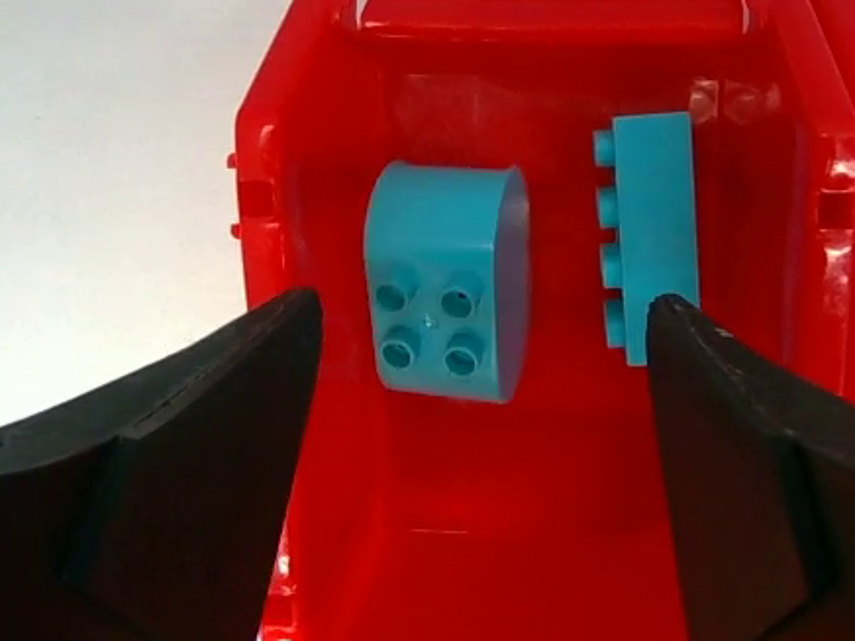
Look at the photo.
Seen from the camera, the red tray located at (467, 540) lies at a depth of 23.4 cm.
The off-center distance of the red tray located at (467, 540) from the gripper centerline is 0.6 cm left.
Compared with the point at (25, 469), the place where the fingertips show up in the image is higher.
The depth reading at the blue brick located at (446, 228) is 17.9 cm.
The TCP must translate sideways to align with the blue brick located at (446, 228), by 0.9 cm left.
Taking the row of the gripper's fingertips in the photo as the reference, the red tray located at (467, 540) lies below it.
